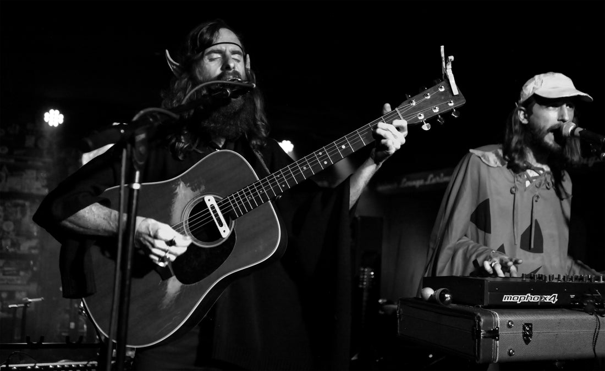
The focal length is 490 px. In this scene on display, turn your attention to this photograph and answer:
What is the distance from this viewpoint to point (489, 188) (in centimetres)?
287

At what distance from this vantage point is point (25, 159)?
28.6 ft

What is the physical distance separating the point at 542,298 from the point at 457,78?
14.5 feet

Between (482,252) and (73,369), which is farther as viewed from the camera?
(73,369)

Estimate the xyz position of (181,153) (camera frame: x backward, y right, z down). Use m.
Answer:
(-2.41, -0.59, -0.16)

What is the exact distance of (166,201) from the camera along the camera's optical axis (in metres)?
2.31

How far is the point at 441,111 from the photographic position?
2305mm

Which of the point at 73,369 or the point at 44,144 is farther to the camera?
the point at 44,144

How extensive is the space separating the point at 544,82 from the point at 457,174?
0.75m

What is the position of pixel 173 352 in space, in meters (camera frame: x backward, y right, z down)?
(-2.14, -0.56, 0.73)

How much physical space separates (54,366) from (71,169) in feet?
19.9

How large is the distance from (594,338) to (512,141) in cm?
122

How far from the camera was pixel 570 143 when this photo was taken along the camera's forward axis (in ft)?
9.27

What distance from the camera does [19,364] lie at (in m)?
3.79

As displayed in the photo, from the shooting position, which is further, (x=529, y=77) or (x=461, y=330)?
(x=529, y=77)

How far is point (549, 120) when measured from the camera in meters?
2.93

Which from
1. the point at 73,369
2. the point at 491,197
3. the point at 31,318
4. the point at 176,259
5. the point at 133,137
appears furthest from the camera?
the point at 31,318

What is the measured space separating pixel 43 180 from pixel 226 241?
7.86m

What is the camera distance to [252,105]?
105 inches

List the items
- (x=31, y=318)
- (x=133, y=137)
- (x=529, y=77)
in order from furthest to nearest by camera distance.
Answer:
1. (x=31, y=318)
2. (x=529, y=77)
3. (x=133, y=137)

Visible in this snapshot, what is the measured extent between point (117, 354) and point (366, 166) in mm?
1306

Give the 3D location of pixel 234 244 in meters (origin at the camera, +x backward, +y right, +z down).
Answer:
(-2.21, -0.31, 0.26)

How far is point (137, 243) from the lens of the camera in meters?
2.16
